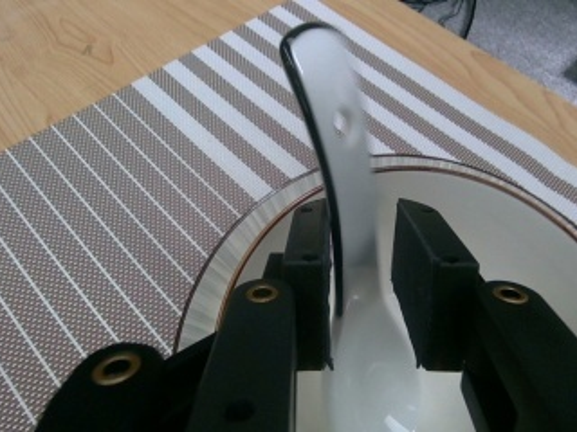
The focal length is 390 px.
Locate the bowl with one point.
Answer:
(520,224)

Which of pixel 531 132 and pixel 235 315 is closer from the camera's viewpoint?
pixel 235 315

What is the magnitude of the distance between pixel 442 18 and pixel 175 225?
1368mm

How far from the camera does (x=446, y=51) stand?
26.6cm

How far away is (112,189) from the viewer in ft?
0.696

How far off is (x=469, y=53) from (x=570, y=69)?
119.7 centimetres

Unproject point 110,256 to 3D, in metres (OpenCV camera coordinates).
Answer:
(-0.083, 0.019, 0.193)

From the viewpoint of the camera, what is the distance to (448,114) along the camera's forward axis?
237 mm

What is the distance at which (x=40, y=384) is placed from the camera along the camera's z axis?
166mm

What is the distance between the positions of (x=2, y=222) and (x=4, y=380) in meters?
0.077

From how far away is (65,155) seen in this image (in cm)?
22.4

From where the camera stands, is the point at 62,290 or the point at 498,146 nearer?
the point at 62,290

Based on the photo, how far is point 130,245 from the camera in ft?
0.643

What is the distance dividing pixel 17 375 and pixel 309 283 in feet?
0.510

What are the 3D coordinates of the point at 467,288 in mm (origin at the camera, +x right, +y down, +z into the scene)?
(34, 14, 72)

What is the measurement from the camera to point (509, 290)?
0.068m

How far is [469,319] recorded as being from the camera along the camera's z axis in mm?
72

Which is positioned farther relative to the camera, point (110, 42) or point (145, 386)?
point (110, 42)
